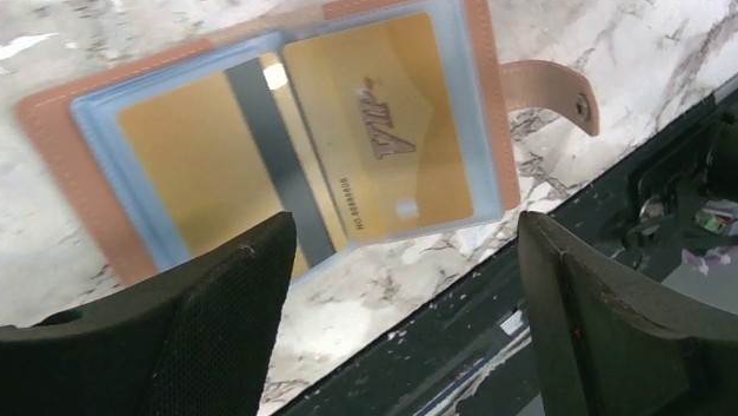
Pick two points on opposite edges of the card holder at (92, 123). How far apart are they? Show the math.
Actual size ≈ 17.4 cm
Opposite edges: (72, 203), (565, 68)
Size in pixels = √((565 − 72)² + (203 − 68)²) = 511 px
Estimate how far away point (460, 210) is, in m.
0.21
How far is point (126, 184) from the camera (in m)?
0.16
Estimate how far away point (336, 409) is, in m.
0.25
